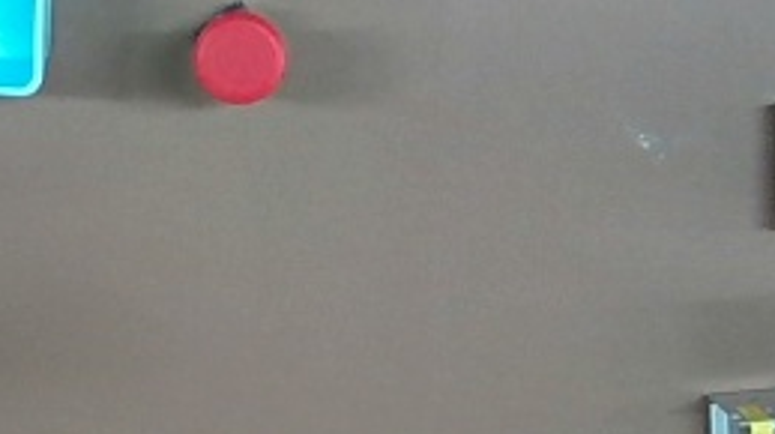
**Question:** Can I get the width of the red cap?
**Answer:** 1.5 inches

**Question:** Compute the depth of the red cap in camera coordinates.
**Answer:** 18.9 inches

